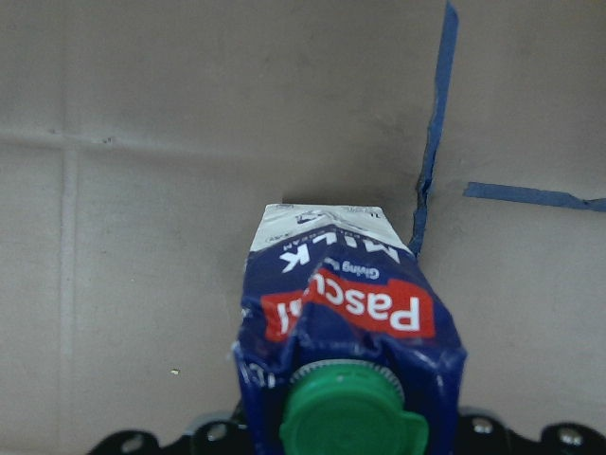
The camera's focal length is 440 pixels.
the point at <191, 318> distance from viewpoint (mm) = 313
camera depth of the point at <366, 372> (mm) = 113
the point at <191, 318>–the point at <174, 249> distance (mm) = 51
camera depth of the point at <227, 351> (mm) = 318
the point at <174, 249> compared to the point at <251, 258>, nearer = point at <251, 258>
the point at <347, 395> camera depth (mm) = 108
